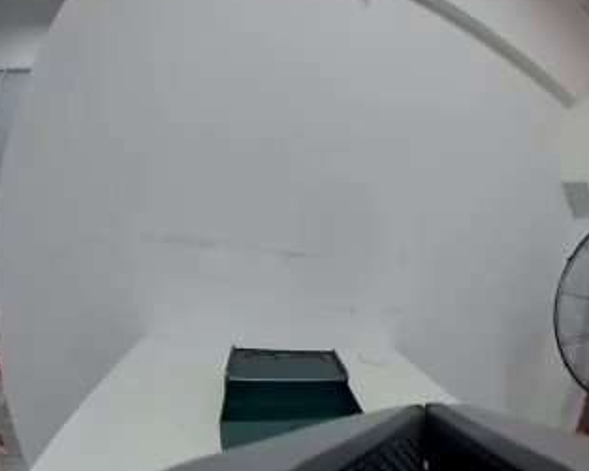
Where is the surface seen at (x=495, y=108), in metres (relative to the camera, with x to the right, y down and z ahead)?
(0.794, -0.583, 0.957)

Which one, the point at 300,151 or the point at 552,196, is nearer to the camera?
the point at 300,151

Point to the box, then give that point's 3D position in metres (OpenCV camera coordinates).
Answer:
[283,390], at (-0.037, 0.291, 0.514)

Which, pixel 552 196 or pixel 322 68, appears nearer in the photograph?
pixel 322 68

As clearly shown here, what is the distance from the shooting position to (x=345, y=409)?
51.1 cm

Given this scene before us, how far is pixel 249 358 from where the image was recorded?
23.67 inches

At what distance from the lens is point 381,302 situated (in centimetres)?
89.7

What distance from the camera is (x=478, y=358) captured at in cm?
94.6

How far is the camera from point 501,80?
96.2 centimetres

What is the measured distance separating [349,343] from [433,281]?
0.380 m

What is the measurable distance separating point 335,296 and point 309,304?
0.279 feet

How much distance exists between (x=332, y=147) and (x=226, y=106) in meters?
0.329

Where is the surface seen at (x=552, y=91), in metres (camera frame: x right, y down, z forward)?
(1.245, -0.840, 1.008)

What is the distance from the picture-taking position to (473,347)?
0.943 m

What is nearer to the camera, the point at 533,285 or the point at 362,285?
the point at 362,285

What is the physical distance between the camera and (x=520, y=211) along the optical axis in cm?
97.6

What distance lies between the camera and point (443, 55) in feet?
3.037

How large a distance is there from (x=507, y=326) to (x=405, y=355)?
1.797 ft
